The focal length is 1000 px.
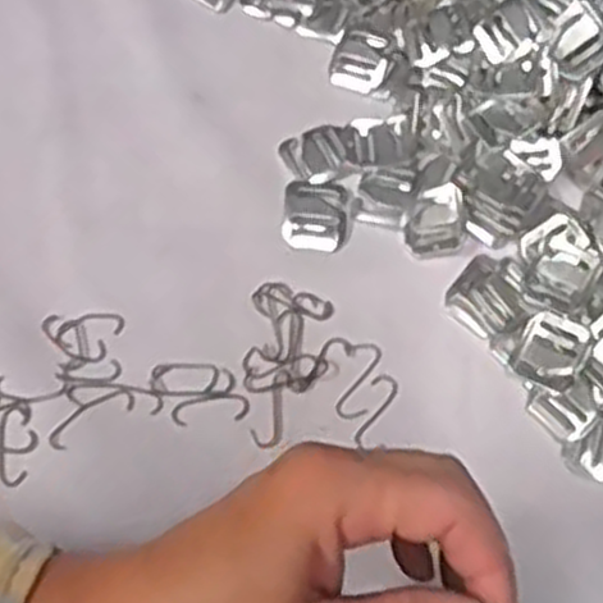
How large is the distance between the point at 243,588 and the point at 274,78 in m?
0.31

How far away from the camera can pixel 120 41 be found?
0.54 meters

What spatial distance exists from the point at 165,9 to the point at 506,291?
241 mm

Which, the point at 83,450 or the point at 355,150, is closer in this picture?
the point at 83,450

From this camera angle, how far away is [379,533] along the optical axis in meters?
0.29

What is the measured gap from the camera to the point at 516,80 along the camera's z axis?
0.48 meters

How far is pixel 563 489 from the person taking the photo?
0.44m

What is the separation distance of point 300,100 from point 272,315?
0.387ft

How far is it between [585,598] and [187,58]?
0.33 m

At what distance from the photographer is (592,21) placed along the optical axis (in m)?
0.48

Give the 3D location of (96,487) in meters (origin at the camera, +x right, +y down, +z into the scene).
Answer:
(-0.089, 0.080, 0.450)

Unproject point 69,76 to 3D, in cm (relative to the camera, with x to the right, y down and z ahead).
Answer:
(-12.3, -12.0, 52.8)

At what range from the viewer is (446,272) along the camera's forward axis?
476 millimetres

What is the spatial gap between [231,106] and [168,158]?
1.70 inches

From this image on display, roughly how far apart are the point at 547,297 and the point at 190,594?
0.799 ft

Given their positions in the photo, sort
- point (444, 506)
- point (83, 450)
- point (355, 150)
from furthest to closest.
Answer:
point (355, 150), point (83, 450), point (444, 506)

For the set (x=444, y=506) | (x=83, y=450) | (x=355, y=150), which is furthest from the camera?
(x=355, y=150)

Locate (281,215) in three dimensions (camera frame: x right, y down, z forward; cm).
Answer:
(-1.0, -4.2, 49.2)

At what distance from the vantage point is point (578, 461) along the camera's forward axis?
44.5 centimetres

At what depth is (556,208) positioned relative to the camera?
0.47 m

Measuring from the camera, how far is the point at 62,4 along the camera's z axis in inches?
21.38
